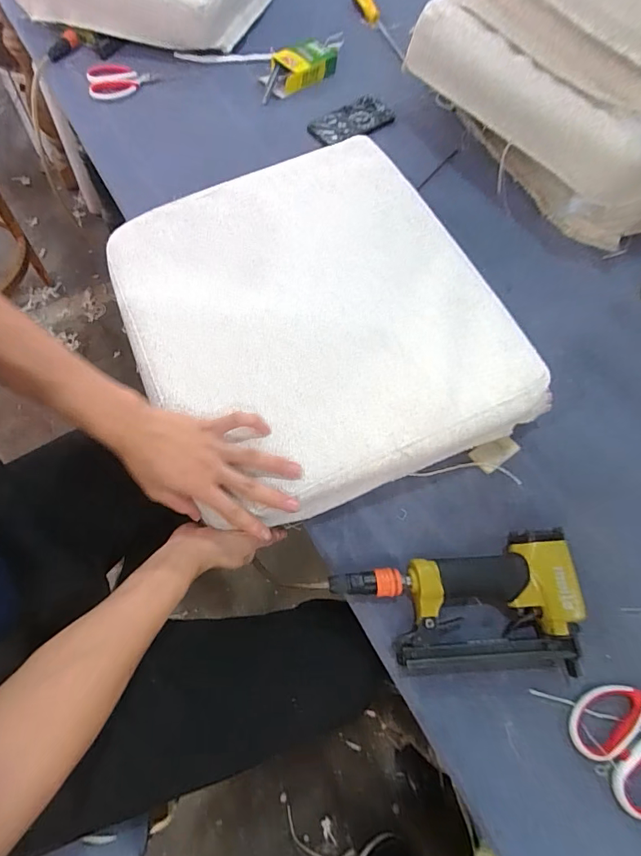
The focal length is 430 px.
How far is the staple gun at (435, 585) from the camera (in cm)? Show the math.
Opposite edges: (329, 588), (581, 588)
Real size ≈ 26.7 cm
Apparent size = 581 − 329 = 252 px
Distance = focal length × real size ÷ apparent size = 430 × 26.7 ÷ 252 = 45.6 cm
